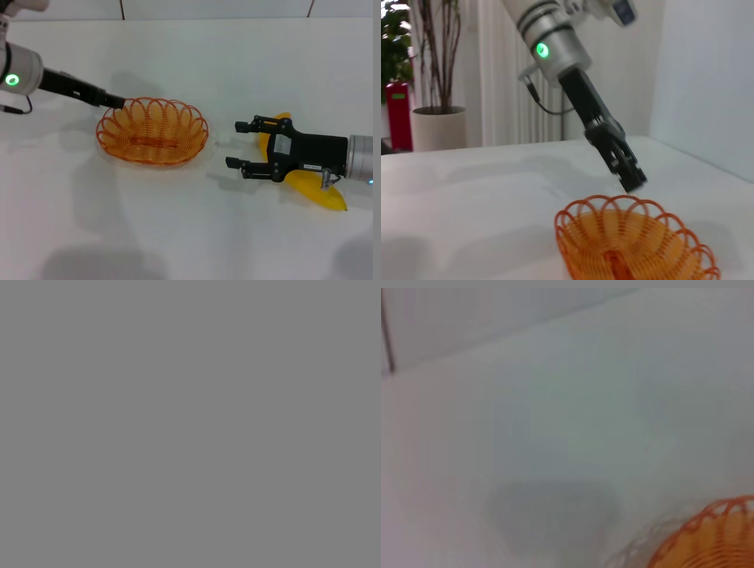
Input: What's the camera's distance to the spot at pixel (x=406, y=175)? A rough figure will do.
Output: Approximately 0.6 meters.
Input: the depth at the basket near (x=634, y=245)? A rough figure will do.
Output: I'd estimate 0.4 meters.
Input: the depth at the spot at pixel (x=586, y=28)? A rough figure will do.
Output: That's 1.5 meters.
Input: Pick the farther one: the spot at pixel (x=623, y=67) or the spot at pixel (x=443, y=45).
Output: The farther one is the spot at pixel (x=443, y=45).
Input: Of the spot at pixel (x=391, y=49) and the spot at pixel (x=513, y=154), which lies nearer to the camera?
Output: The closer one is the spot at pixel (x=513, y=154).
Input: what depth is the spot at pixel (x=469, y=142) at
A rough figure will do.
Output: Estimated at 1.8 meters.
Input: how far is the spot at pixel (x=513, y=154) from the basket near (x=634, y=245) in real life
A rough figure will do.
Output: It's about 0.4 meters.
